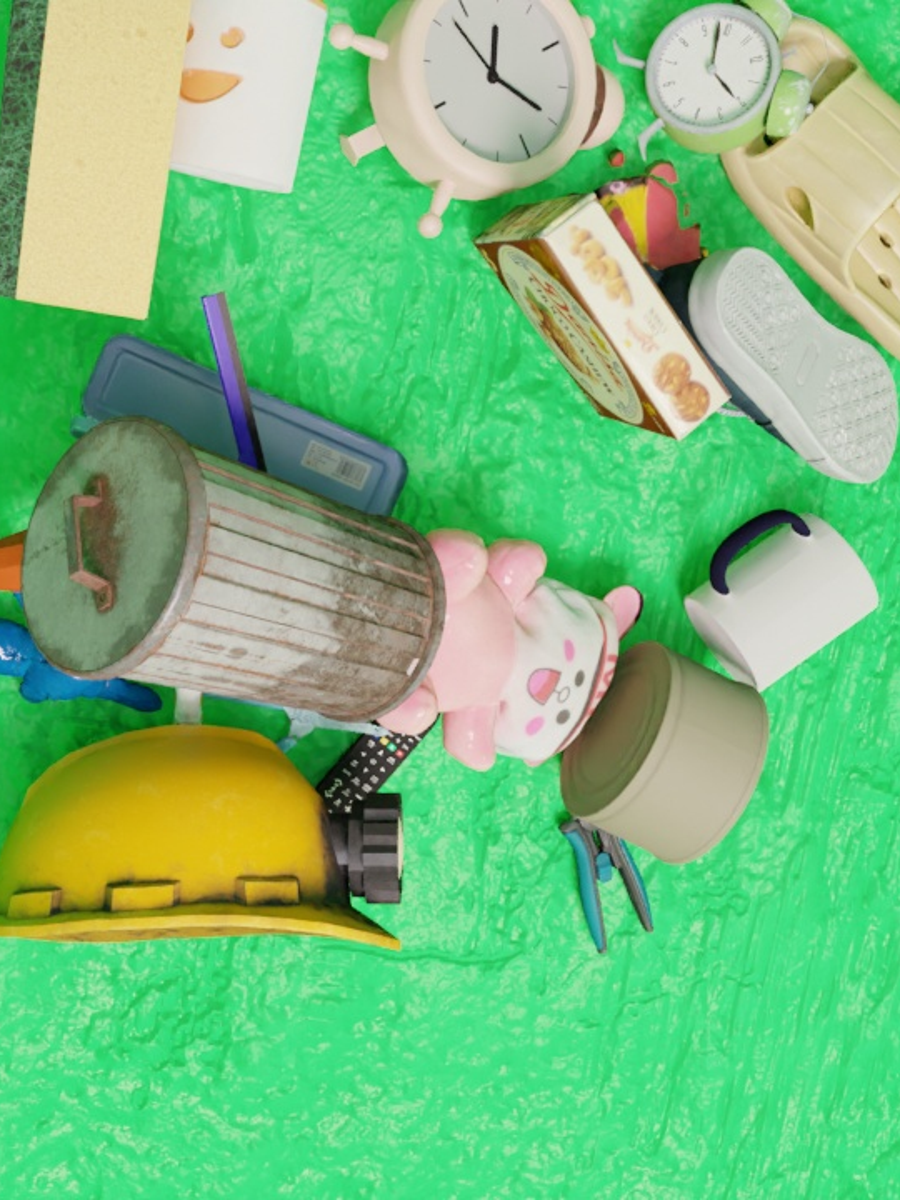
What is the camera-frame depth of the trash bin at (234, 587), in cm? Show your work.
Edges: (24, 533), (446, 603)
Physical size parallel to the image plane ≈ 22.4 cm
Apparent size = √((446 − 24)² + (603 − 533)²) = 428 px
Focal length ≈ 1530 px
Depth = focal length × physical size / apparent size = 1530 × 22.4 / 428 = 80.1 cm
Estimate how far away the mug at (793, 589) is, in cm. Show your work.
Edges: (704, 643), (846, 540)
Physical size parallel to the image plane ≈ 11.4 cm
Apparent size = √((846 − 704)² + (643 − 540)²) = 175 px
Depth = focal length × physical size / apparent size = 1530 × 11.4 / 175 = 99.7 cm
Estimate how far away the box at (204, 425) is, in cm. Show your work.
Edges: (89, 382), (407, 470)
Physical size parallel to the image plane ≈ 19.9 cm
Apparent size = √((407 − 89)² + (470 − 382)²) = 330 px
Depth = focal length × physical size / apparent size = 1530 × 19.9 / 330 = 92.3 cm
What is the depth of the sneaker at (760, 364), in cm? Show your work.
Edges: (654, 270), (883, 474)
Physical size parallel to the image plane ≈ 19.5 cm
Apparent size = √((883 − 654)² + (474 − 270)²) = 307 px
Depth = focal length × physical size / apparent size = 1530 × 19.5 / 307 = 97.2 cm
